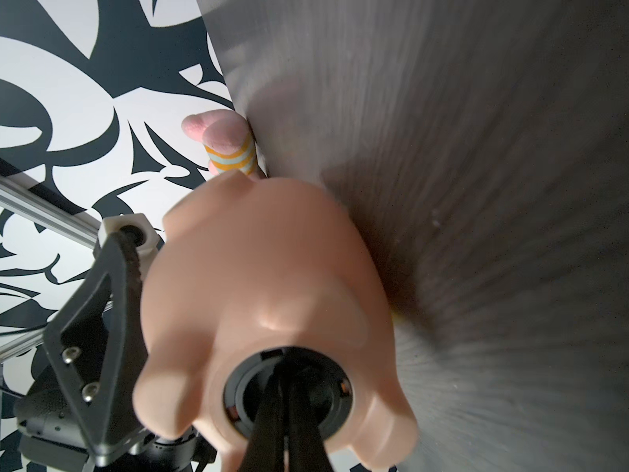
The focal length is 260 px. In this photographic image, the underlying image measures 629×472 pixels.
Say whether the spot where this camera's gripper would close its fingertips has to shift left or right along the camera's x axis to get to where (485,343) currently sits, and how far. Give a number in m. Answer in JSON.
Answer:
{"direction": "right", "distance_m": 0.050}

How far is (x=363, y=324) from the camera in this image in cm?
9.1

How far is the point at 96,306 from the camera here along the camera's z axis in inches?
4.47

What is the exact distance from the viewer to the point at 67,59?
332 millimetres

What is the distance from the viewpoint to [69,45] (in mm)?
324

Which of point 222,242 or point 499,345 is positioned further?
point 222,242

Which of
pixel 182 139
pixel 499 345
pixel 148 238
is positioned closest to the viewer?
pixel 499 345

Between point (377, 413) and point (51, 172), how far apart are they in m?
0.603

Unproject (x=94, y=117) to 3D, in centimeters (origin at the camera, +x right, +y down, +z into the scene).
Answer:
(-35.1, -17.7, 39.9)

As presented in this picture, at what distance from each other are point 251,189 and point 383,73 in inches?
2.56

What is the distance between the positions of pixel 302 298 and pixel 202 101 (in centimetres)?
49.4

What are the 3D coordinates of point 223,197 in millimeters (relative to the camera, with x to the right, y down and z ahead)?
(-36, -14, 101)

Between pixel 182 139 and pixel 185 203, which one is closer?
pixel 185 203

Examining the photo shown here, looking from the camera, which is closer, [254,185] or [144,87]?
[254,185]

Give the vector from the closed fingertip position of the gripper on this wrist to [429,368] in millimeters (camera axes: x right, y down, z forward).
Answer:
(56, 4, 26)

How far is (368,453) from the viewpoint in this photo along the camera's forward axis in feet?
0.303

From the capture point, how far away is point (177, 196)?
603 mm

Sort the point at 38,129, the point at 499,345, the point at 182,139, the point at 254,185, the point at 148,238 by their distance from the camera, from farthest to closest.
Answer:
the point at 182,139, the point at 38,129, the point at 148,238, the point at 254,185, the point at 499,345

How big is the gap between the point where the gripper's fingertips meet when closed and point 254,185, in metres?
0.076

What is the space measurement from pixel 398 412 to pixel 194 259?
84 mm

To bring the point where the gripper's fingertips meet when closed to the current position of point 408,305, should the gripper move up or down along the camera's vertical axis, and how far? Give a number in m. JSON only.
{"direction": "up", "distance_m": 0.024}

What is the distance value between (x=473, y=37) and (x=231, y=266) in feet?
0.257

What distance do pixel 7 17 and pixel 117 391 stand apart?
44.2 cm

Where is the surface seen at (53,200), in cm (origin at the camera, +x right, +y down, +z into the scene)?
(-49.2, -6.2, 46.6)

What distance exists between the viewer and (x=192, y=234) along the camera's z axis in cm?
9.5

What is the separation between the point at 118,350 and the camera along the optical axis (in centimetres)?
9.5

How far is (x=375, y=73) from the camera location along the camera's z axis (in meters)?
0.065
